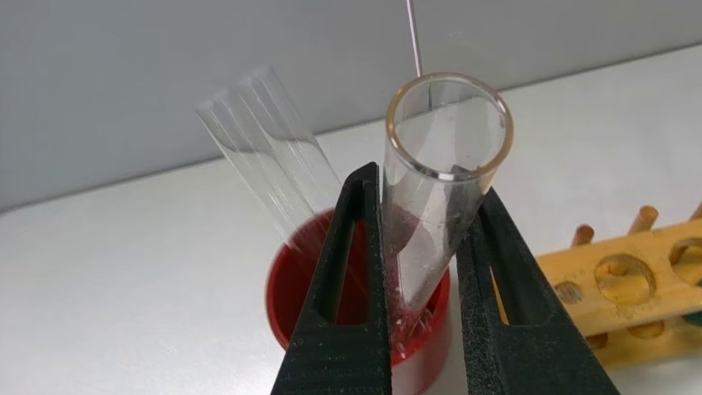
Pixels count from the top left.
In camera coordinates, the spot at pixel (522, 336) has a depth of 7.7 cm.
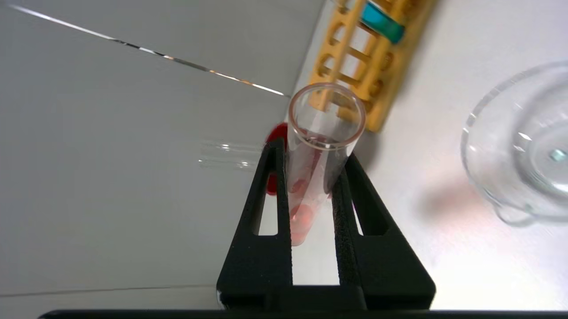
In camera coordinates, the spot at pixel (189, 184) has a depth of 48.0 cm.
